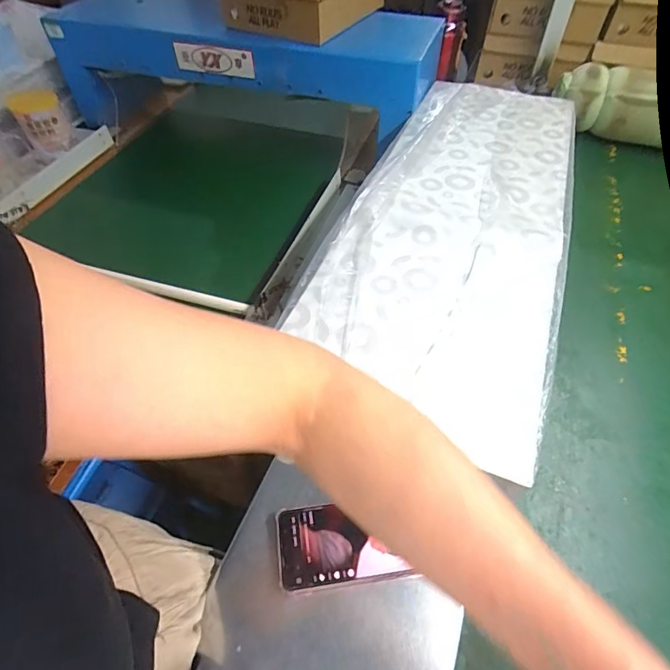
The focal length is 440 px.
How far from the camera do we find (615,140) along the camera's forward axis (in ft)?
3.420

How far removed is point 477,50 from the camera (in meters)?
1.105

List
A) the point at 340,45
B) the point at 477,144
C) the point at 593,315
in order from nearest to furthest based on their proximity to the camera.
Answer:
the point at 593,315 < the point at 477,144 < the point at 340,45

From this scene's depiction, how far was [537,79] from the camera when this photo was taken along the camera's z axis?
1042mm

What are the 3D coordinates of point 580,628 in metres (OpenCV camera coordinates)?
(0.099, 0.119, 0.177)

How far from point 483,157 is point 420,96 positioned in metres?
0.246

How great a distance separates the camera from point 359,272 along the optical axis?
0.583 metres

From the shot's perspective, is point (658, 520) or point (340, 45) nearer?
point (658, 520)

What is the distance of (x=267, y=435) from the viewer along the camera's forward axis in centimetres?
21.6

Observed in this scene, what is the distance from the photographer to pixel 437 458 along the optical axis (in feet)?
0.690

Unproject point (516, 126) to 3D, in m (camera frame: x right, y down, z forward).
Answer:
(0.354, -0.407, 0.852)

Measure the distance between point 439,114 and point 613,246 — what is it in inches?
16.37

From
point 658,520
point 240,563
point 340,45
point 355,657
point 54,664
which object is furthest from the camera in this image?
point 340,45

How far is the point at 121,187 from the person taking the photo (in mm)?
1137

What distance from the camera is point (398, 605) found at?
42.1 centimetres

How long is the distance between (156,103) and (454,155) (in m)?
0.815

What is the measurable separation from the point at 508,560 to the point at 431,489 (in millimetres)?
43

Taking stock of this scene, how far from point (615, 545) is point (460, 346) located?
270mm

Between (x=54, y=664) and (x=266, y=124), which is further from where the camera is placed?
(x=266, y=124)

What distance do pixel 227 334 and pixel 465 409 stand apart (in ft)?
1.040

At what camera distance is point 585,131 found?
1041 mm

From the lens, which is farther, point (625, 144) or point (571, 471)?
point (625, 144)

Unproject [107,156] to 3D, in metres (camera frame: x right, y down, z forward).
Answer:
(-0.572, -0.449, 1.100)
